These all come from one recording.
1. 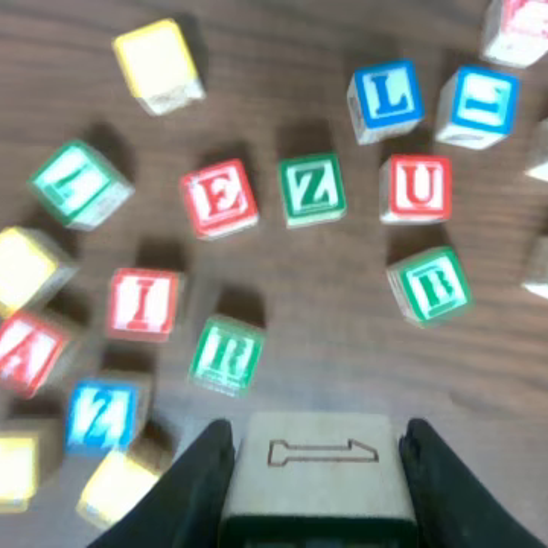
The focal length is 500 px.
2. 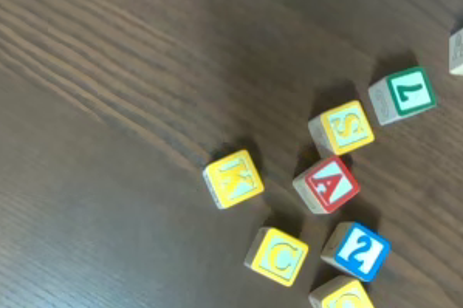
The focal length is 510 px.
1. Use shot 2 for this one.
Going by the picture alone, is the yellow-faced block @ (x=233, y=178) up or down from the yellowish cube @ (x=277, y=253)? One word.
up
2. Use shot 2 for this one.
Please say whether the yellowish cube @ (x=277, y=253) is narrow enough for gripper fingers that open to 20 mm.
No.
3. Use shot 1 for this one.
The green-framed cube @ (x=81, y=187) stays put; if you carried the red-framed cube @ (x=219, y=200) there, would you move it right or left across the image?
left
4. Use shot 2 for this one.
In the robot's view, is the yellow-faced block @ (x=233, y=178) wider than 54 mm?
No.
